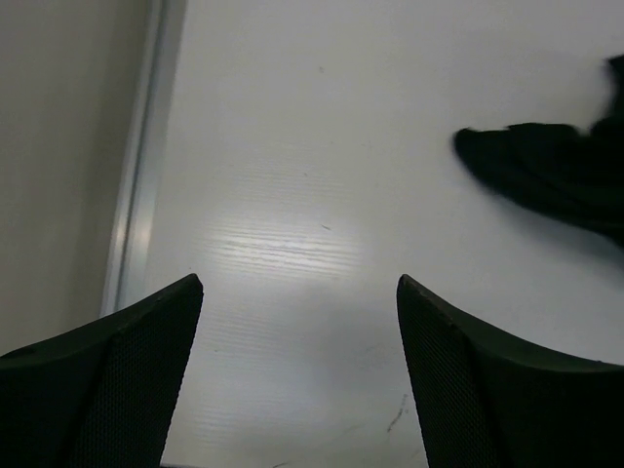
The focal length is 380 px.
**Question:** Distance of the point at (522, 119) from the lens? Use centimeters.
**Answer:** The camera is 40.1 centimetres from the point at (522, 119).

**Question:** Measure the point at (503, 112) to the point at (621, 278), straight line. Use centimeters.
**Answer:** roughly 20.6 centimetres

**Question:** Can you tell how much farther the camera is from the point at (78, 112) than from the point at (40, 421)? Use centimeters.
**Answer:** 34.3 centimetres more distance.

**Question:** depth from camera for the point at (237, 313)
Use centimeters.
**Answer:** 37.9 centimetres or so.

**Question:** How far does the camera sit from the point at (503, 112)? Use centimeters.
**Answer:** 40.2 centimetres.

